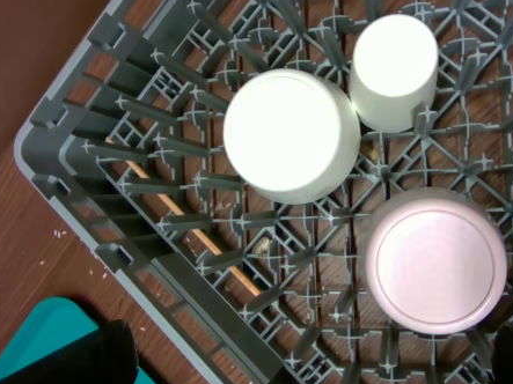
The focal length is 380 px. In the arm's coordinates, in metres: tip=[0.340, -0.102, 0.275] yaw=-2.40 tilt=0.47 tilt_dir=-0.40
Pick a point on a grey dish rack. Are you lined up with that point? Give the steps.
Grey dish rack: pixel (99, 115)
Going straight down, the gripper lands at: (366, 248)
Offset right in the image ≈ -0.289 m
Offset up in the image ≈ 0.127 m
Image right, in the arm's axes = (cos(yaw), sin(yaw)) = (cos(-2.40), sin(-2.40)) = (-0.737, -0.675)
Image up, in the arm's axes = (-sin(yaw), cos(yaw)) = (0.675, -0.737)
Move = offset right * image right + offset up * image up = -0.289 * (-0.737, -0.675) + 0.127 * (0.675, -0.737) = (0.299, 0.101) m
Goal = tip + move = (0.340, -0.102) + (0.299, 0.101) = (0.639, -0.001) m
Distance to move = sqrt(0.299^2 + 0.101^2) = 0.316 m
Lined up (within 0.02 m)? 0.316 >= 0.02, so no
